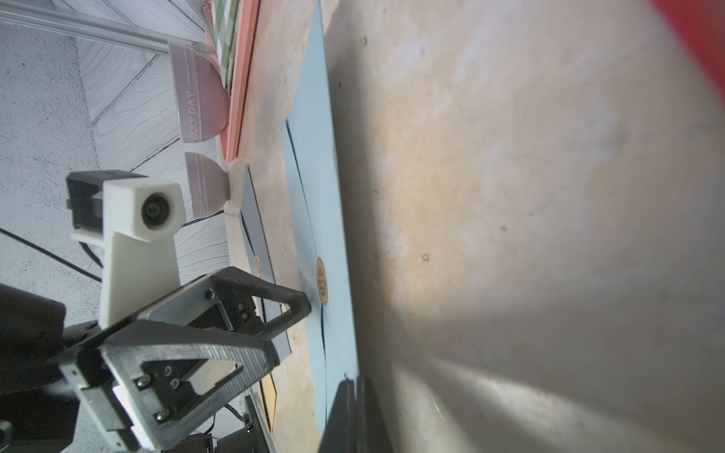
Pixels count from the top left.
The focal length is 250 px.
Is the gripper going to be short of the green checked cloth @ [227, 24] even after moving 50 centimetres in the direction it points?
No

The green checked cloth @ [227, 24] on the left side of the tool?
Yes

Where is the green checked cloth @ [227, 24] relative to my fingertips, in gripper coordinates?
Left by 12.0 centimetres / up by 14.8 centimetres / forward by 22.4 centimetres

